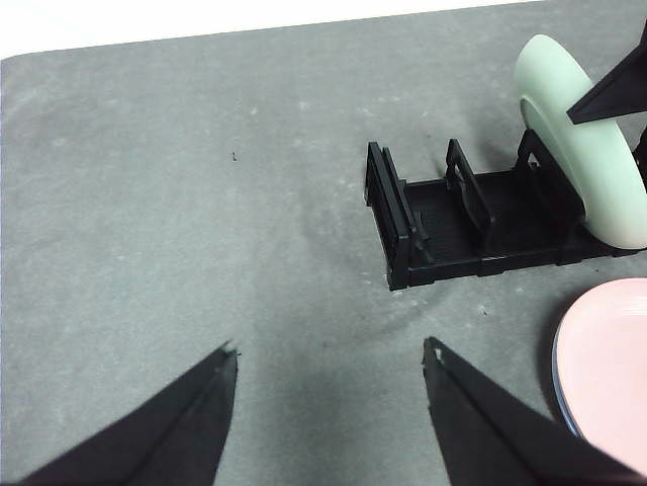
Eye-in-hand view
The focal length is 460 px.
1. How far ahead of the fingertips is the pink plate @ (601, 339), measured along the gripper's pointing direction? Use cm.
22.7 cm
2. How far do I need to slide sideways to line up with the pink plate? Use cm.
right: 22.3 cm
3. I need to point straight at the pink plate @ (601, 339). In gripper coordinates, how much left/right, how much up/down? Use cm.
right: 22.3 cm / down: 13.8 cm
